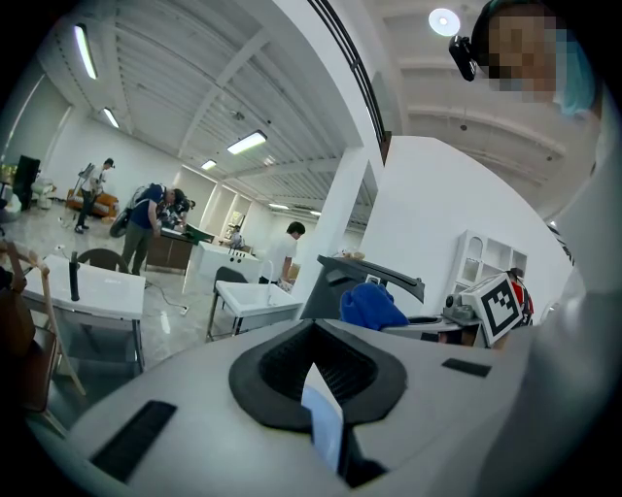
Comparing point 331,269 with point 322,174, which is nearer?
point 331,269

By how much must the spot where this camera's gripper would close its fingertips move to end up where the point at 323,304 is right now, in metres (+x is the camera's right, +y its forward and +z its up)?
(0.065, 0.740, -0.292)

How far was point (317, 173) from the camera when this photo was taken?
116.65 inches

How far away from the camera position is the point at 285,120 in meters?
1.69

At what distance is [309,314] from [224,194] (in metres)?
5.32

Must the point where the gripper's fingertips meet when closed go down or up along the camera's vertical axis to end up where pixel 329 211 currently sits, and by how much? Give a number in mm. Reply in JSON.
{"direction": "up", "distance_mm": 431}

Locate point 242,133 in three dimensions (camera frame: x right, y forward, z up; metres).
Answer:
(-1.274, 2.184, 2.125)

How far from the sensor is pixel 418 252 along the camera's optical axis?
1.74 meters

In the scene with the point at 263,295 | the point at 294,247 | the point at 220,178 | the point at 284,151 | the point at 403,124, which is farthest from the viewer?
the point at 220,178

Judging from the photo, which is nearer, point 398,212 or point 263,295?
point 263,295

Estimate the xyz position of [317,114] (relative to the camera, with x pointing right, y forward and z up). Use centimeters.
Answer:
(7.9, 144.9, 165.5)

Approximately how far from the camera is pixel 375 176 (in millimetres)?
1966

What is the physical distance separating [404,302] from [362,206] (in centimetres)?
263.6

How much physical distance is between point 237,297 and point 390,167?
2910 mm

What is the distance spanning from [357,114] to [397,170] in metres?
1.40

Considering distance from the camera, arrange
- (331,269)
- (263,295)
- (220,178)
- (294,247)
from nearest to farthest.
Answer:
(331,269) < (263,295) < (294,247) < (220,178)

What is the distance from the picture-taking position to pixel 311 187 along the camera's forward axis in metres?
3.78

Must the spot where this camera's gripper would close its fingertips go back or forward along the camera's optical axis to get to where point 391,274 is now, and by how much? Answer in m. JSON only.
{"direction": "forward", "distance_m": 0.639}

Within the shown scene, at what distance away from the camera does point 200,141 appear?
102.51 inches

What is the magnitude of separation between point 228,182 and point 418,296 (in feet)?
18.98

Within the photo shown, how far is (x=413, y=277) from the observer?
1.71 meters

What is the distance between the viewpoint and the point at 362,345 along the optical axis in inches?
2.64

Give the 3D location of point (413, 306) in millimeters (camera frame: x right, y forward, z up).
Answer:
(1312, 1583, -759)

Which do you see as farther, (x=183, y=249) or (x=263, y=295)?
(x=183, y=249)

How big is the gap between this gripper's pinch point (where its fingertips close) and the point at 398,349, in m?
0.06

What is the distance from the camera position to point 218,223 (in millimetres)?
4703

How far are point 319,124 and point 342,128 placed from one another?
20.36 inches
